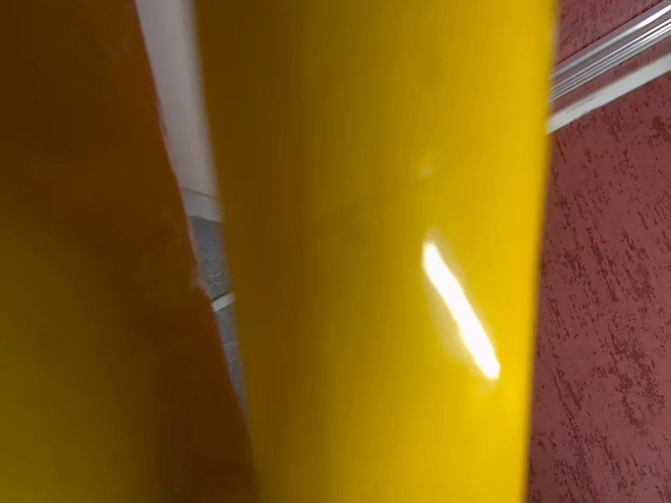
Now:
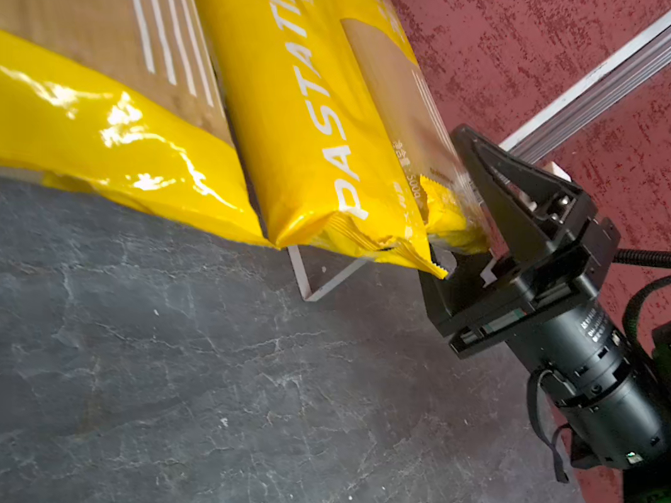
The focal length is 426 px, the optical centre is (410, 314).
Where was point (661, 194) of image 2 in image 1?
[572, 219]
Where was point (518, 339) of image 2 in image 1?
moved
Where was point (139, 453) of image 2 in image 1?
out of view
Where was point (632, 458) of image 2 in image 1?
moved
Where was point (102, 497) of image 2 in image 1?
out of view
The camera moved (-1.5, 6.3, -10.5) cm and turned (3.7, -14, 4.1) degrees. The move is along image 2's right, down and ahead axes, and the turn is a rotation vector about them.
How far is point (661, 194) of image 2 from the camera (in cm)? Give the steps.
Same point in image 1: (572, 219)
Lens distortion: small, but non-square pixels can throw off triangulation
Estimated depth ≈ 70.2 cm
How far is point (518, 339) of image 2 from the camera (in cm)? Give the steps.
Same point in image 1: it moved, so can't triangulate
Estimated depth ≈ 23.5 cm
